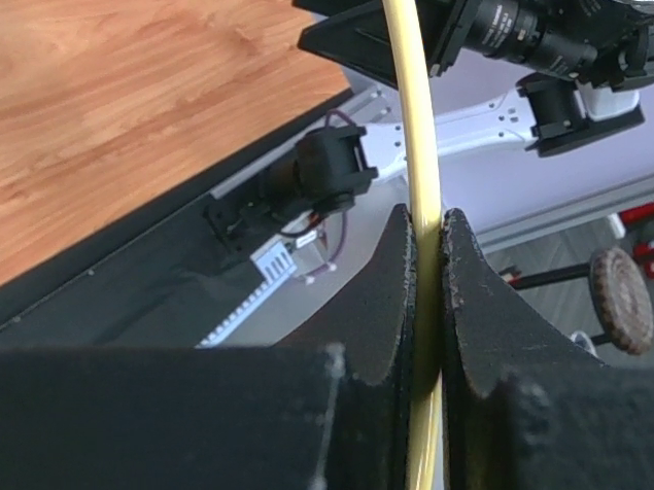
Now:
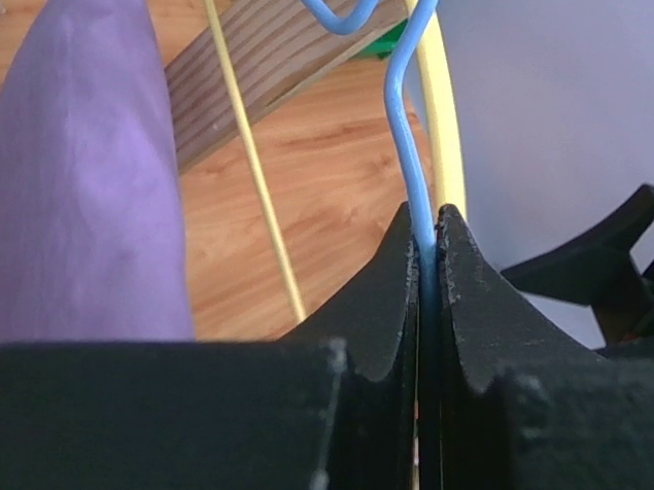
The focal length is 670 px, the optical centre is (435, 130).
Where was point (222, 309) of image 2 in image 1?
[84, 101]
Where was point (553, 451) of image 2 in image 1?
on the gripper
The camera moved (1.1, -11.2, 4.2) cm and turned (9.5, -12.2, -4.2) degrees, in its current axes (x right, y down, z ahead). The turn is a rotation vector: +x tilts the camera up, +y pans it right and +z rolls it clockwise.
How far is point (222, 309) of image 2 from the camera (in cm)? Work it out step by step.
Match in image 1: (84, 101)
Lens distortion: small
Corrected for the turn = (84, 101) rotated by (-9.5, 12.2, 4.2) degrees = (248, 192)
Disparity in y = 192 - 309 = -117 px
Pixels from centre = 192 - 130 = 62 px
Depth = (focal length × move down - pixels from centre × move ahead) / disparity = (670 × (-11.2) - 62 × 4.2) / (-117) = (-7504 - 260.4) / (-117) = -7764.4 / (-117) = 66.4 cm
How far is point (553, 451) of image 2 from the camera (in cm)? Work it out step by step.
Match in image 1: it moves with the camera, so can't triangulate
Depth ≈ 3.1 cm
